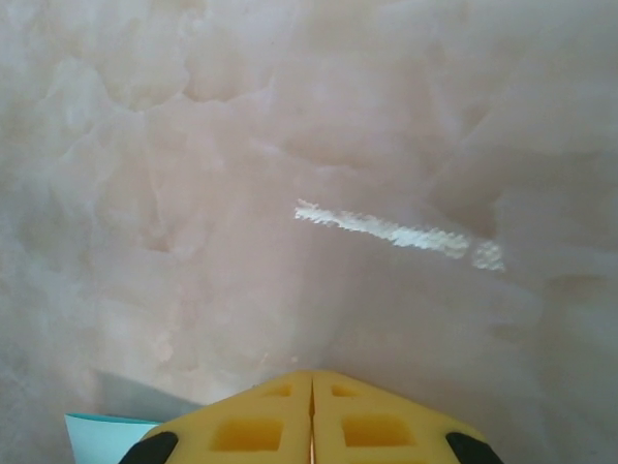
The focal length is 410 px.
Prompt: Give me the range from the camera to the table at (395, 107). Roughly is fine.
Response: approximately 84 mm

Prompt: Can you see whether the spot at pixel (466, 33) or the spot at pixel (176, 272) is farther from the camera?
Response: the spot at pixel (176, 272)

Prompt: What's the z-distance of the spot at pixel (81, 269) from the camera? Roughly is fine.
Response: approximately 138 mm

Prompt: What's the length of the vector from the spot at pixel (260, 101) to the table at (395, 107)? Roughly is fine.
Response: approximately 34 mm

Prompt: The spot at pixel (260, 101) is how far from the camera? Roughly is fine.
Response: approximately 100 mm

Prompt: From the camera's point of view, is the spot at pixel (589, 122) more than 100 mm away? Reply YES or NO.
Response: NO

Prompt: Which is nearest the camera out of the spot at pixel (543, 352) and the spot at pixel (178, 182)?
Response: the spot at pixel (543, 352)

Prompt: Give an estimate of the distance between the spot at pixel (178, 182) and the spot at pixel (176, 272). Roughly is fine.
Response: approximately 25 mm

